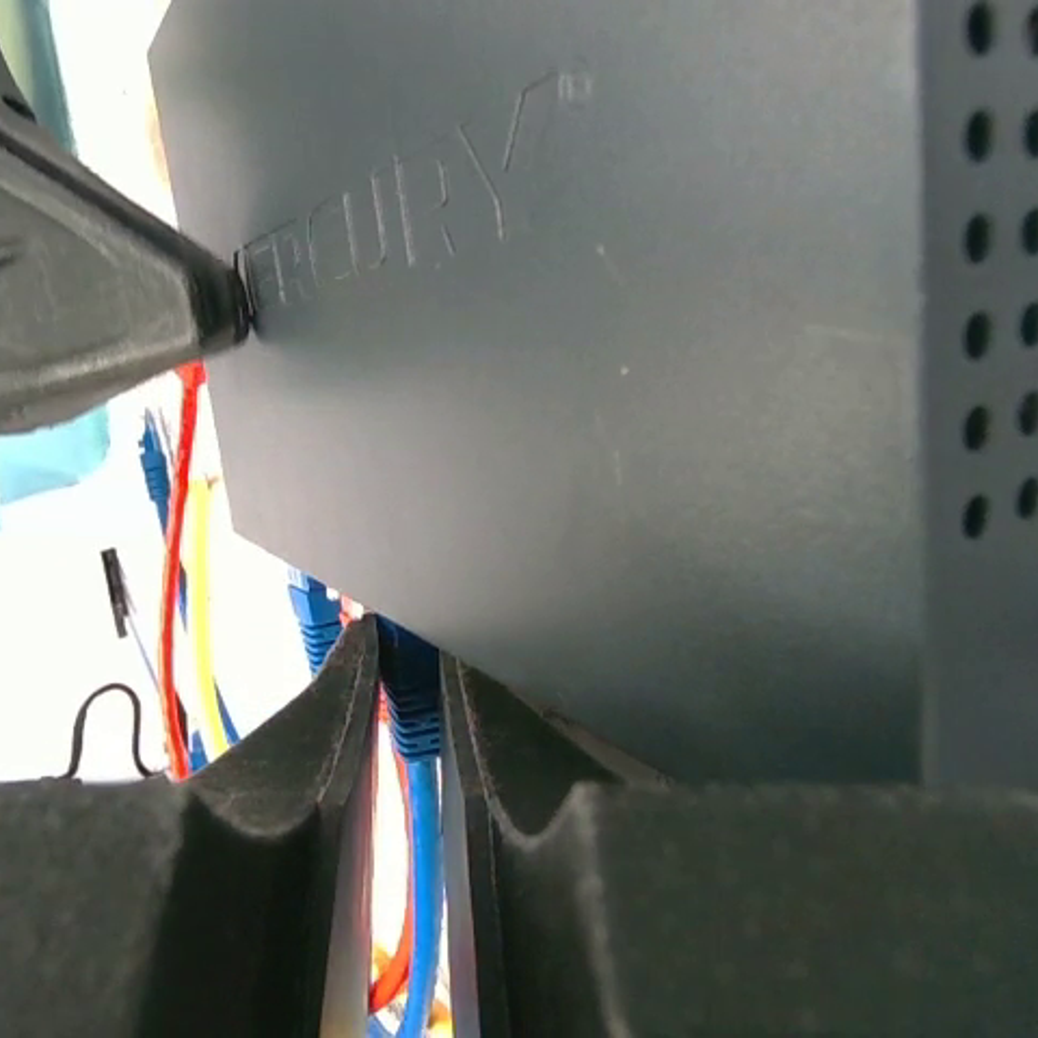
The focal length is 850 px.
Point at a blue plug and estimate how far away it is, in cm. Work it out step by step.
Location: (409, 712)
Edges: (406, 629), (417, 757)
Size in the image = sqrt((417 - 406)**2 + (757 - 629)**2) = 128 px
True size ~ 2.1 cm
Depth = focal length * true size / size in the image = 850 * 2.1 / 128 = 13.9 cm
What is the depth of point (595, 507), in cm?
7.5
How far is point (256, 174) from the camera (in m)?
0.13
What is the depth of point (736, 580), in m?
0.06
